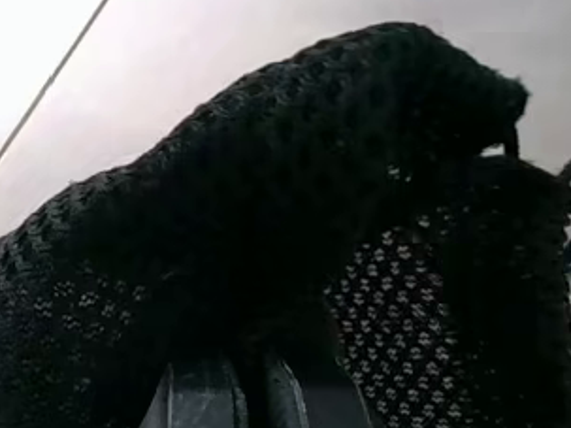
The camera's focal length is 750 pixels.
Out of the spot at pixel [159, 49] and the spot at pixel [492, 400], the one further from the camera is the spot at pixel [159, 49].
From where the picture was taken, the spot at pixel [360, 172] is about eighty-six millimetres away.
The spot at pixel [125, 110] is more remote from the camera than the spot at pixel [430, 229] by one hundred twenty millimetres.
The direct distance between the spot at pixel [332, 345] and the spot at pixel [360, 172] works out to twenty-three millimetres.
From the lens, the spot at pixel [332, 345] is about ninety-five millimetres away.
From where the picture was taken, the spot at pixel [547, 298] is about one hundred two millimetres away.
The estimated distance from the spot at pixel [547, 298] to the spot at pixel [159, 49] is one hundred sixty millimetres.
